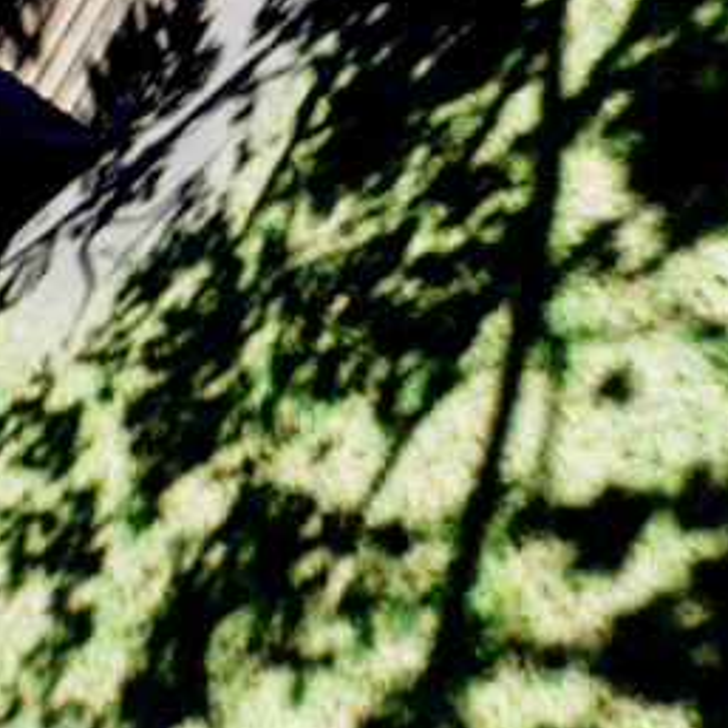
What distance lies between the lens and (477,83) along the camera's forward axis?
630cm

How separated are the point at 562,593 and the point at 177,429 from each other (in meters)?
3.28

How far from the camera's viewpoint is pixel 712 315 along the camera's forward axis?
465 cm

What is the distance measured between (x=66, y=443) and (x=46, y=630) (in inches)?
58.8

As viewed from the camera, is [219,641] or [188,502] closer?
[219,641]

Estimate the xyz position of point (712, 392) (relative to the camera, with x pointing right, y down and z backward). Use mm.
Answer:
(1693, 112, -4512)

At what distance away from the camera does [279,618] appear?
5584mm

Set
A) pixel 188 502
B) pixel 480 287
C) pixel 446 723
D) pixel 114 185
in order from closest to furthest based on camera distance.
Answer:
pixel 446 723
pixel 480 287
pixel 188 502
pixel 114 185

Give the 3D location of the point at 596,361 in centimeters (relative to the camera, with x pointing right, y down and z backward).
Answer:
(125, -4, -495)

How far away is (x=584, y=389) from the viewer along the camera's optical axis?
4927 millimetres

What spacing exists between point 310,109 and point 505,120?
203cm

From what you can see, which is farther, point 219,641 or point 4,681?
point 4,681

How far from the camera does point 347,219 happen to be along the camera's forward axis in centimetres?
657

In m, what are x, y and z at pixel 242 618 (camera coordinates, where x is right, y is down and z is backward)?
(-0.75, 1.52, -5.75)

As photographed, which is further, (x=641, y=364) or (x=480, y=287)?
(x=480, y=287)

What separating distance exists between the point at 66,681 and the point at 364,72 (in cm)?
500

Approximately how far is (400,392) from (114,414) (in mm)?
2794

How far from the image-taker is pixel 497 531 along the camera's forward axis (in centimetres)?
494

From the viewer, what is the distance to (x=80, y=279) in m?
8.50

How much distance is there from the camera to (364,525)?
546 cm

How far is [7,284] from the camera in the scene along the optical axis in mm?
9345

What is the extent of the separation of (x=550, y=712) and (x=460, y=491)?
120cm

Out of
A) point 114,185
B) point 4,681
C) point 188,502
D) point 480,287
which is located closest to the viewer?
point 480,287
